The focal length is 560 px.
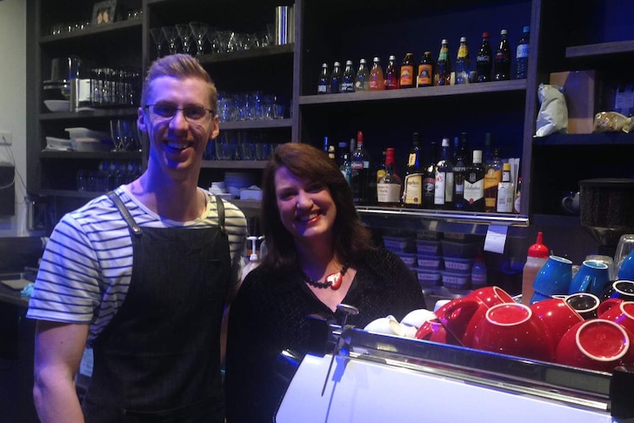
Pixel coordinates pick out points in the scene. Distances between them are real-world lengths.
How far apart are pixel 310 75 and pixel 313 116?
179 mm

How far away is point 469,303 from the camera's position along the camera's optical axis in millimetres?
738

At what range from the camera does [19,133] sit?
3791 millimetres

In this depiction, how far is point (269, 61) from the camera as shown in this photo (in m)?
2.72

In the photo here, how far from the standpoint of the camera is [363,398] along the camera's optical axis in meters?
0.66

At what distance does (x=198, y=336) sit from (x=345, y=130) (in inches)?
62.1

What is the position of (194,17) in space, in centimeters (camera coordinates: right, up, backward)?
(-67, 105, -310)

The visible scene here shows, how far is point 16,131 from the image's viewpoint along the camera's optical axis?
3773 millimetres

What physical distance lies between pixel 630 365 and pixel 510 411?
5.1 inches

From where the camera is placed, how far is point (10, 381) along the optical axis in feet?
10.3

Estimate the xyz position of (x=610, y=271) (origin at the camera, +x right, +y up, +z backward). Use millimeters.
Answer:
(481, -99, -909)

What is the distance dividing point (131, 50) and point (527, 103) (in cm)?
268

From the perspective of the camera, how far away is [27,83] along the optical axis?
3791mm

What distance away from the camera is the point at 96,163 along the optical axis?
3719mm

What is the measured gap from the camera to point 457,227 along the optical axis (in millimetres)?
2033

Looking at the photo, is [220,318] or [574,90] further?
[574,90]

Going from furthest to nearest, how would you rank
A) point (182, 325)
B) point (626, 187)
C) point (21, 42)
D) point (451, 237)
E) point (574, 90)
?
1. point (21, 42)
2. point (451, 237)
3. point (574, 90)
4. point (182, 325)
5. point (626, 187)

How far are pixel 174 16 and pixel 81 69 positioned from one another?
73 cm

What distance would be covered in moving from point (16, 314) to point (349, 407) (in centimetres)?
308

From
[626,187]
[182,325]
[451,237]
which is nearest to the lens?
[626,187]

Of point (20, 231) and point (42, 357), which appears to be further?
point (20, 231)

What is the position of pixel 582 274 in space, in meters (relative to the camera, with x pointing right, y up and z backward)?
(0.41, -0.10, -0.87)

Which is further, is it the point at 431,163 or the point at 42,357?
the point at 431,163
